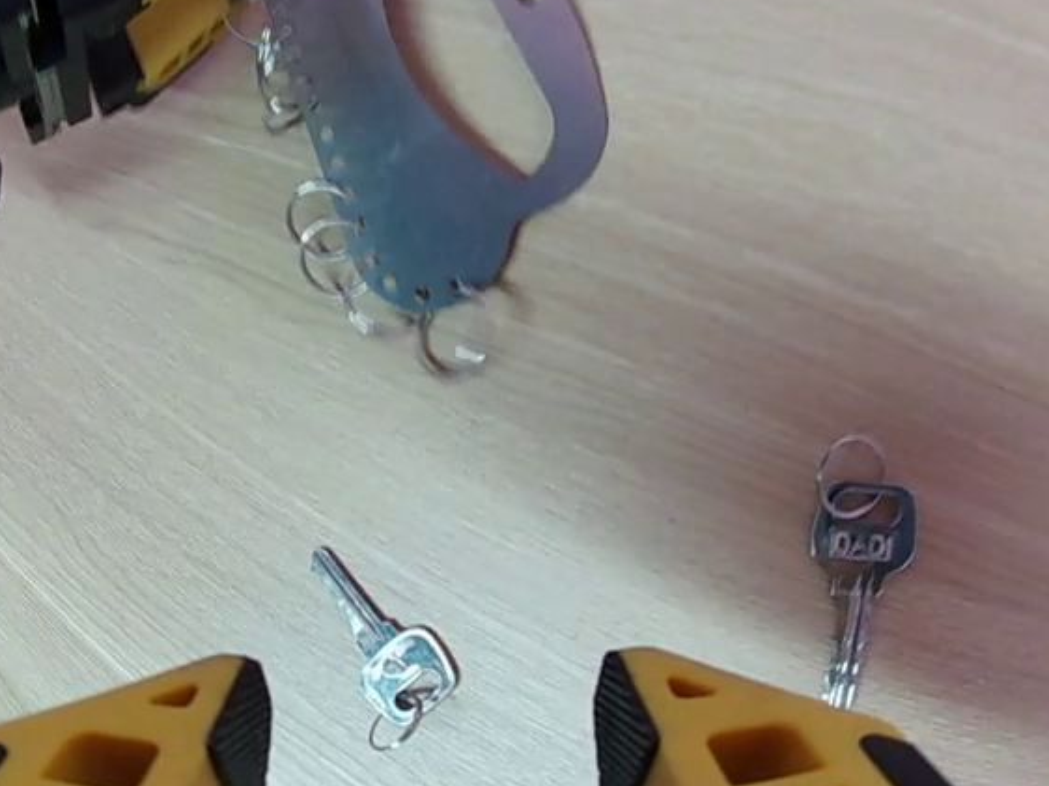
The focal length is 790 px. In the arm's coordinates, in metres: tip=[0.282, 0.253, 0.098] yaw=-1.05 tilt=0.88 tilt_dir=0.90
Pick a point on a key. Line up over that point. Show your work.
Key: pixel (859, 551)
Where the gripper would land: (596, 626)
Gap right in the image ≈ 0.062 m
Gap up in the image ≈ 0.012 m
Image right, in the arm's axes = (cos(yaw), sin(yaw)) = (cos(-1.05), sin(-1.05)) = (0.498, -0.867)
Image up, in the arm's axes = (-sin(yaw), cos(yaw)) = (0.867, 0.498)
Move = gap right · image right + gap up · image up = 0.062 · (0.498, -0.867) + 0.012 · (0.867, 0.498) = (0.041, -0.048) m
Goal = tip + move = (0.282, 0.253) + (0.041, -0.048) = (0.323, 0.205) m
Distance to move = √(0.041² + (-0.048)²) = 0.063 m
Lined up to begin with (within 0.02 m)? 0.063 ≥ 0.02, so no
